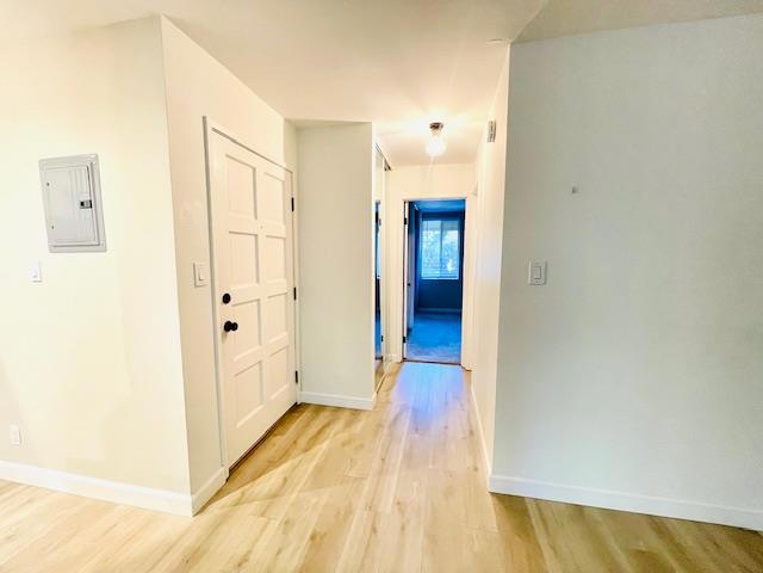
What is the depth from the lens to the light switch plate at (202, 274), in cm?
164.5
